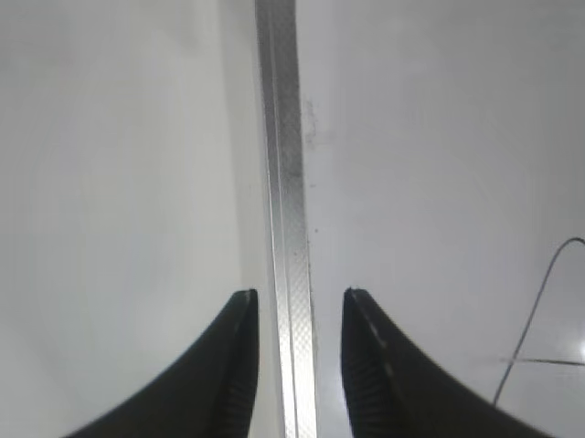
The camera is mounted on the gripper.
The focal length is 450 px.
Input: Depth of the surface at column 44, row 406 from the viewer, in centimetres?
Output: 27
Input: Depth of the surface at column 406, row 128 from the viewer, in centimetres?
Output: 25
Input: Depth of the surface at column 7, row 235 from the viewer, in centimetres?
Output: 25
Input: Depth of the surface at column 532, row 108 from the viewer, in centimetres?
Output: 25
